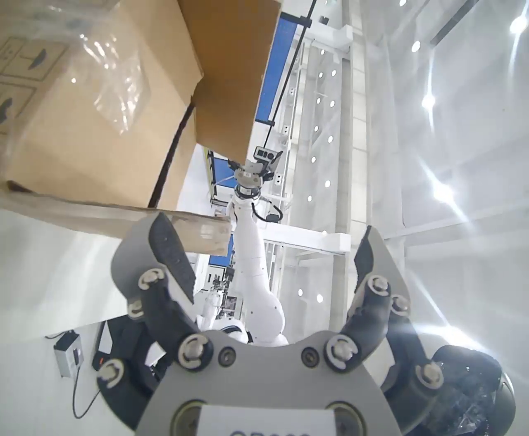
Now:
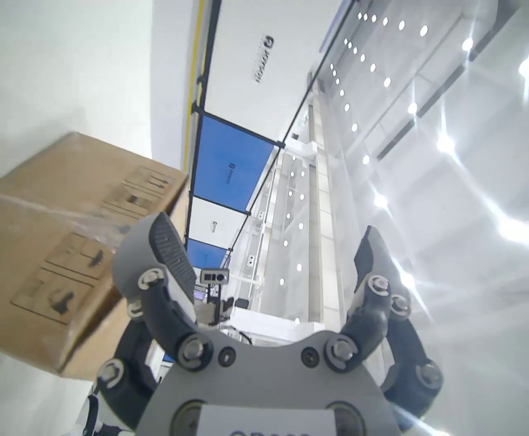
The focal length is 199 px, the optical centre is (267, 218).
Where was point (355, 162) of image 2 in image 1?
[401, 51]
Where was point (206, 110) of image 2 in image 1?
out of view
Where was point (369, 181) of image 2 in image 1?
[417, 75]
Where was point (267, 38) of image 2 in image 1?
out of view
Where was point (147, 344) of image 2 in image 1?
on the gripper
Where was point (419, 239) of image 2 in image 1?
[467, 147]
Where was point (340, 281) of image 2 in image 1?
[370, 196]
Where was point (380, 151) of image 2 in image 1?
[435, 34]
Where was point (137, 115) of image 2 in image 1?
out of view
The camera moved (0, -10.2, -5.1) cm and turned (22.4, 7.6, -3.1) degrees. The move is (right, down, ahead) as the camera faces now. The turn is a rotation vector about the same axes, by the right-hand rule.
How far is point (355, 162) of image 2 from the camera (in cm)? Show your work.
Match in image 1: (401, 51)
Lens distortion: too large to triangulate
Depth by eye: about 562.5 cm
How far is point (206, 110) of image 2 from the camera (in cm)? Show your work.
Match in image 1: out of view, so can't triangulate
Depth by eye: about 227.9 cm
